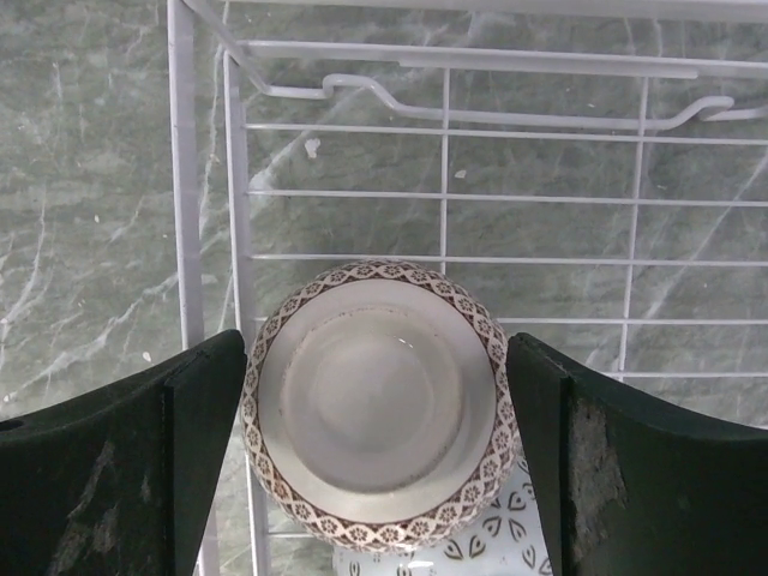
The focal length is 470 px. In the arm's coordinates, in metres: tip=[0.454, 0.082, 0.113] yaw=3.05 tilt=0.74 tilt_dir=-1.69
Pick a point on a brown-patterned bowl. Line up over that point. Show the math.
Brown-patterned bowl: pixel (382, 438)
Spot straight below the gripper: (383, 337)
Gap right in the picture ≈ -0.001 m
Gap up in the picture ≈ -0.025 m
Picture right, in the arm's axes = (cos(yaw), sin(yaw)) = (cos(3.05), sin(3.05)) = (-0.996, 0.091)
Picture up, in the arm's axes = (-sin(yaw), cos(yaw)) = (-0.091, -0.996)
Move = gap right * picture right + gap up * picture up = -0.001 * (-0.996, 0.091) + (-0.025) * (-0.091, -0.996) = (0.003, 0.025) m
Target = tip + move = (0.454, 0.082) + (0.003, 0.025) = (0.457, 0.107) m
Distance to move = sqrt(0.003^2 + 0.025^2) = 0.025 m
Lined up to begin with (within 0.02 m)? 0.025 >= 0.02, so no
